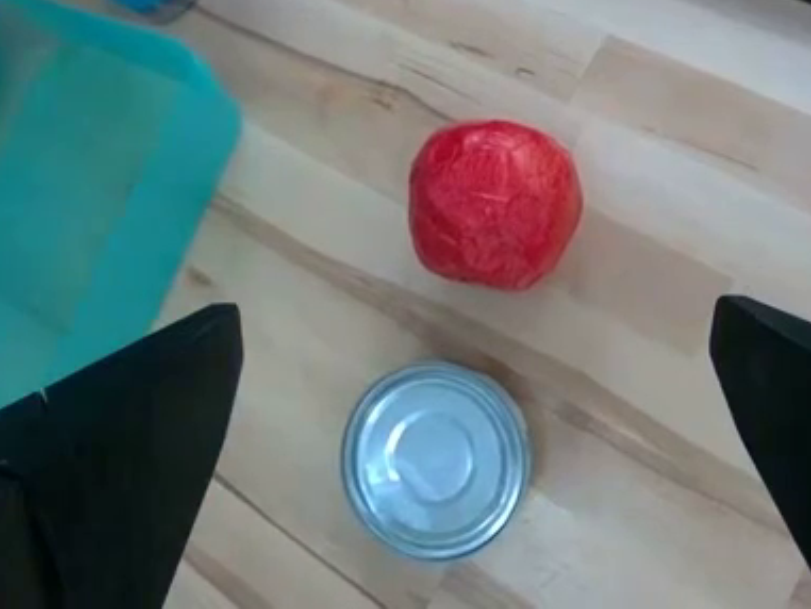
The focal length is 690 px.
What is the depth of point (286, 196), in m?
0.390
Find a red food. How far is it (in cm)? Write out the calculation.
Location: (497, 194)
Opposite edges: (409, 205), (582, 205)
Size in the image = 582 − 409 = 173 px
Physical size ≈ 7.4 cm
Depth = focal length × physical size ÷ size in the image = 690 × 7.4 ÷ 173 = 29.5 cm
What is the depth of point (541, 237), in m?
0.287
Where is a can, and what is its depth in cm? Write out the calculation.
Location: (435, 439)
Opposite edges: (391, 547), (478, 374)
Size in the image = √((478 − 391)² + (547 − 374)²) = 194 px
Physical size ≈ 8.5 cm
Depth = focal length × physical size ÷ size in the image = 690 × 8.5 ÷ 194 = 30.2 cm
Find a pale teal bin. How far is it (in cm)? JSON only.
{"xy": [41, 141], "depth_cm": 44.4}
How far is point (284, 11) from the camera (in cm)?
41.7
